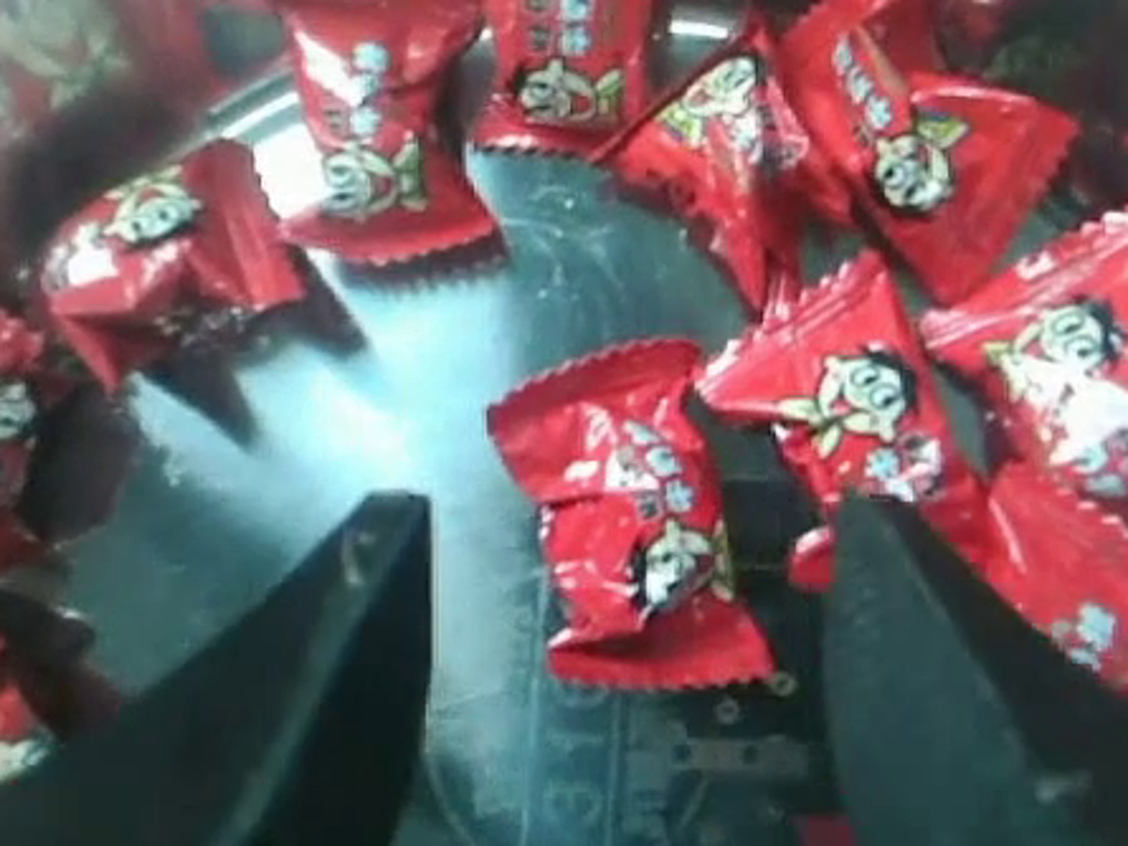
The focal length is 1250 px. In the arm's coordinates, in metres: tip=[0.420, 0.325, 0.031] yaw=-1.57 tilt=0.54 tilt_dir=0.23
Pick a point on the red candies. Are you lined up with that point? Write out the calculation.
Red candies: pixel (629, 507)
Spot straight below the gripper: (666, 553)
Offset right in the picture ≈ -0.005 m
Offset up in the picture ≈ 0.005 m
Picture right, in the arm's axes = (cos(yaw), sin(yaw)) = (cos(-1.57), sin(-1.57)) = (0.001, -1.000)
Picture up, in the arm's axes = (-sin(yaw), cos(yaw)) = (1.000, 0.001)
Move = offset right × picture right + offset up × picture up = -0.005 × (0.001, -1.000) + 0.005 × (1.000, 0.001) = (0.005, 0.005) m
Target = tip + move = (0.420, 0.325) + (0.005, 0.005) = (0.425, 0.330) m
Length of the move = √(0.005² + 0.005²) = 0.007 m
Lined up (within 0.02 m)? 0.007 < 0.02, so yes
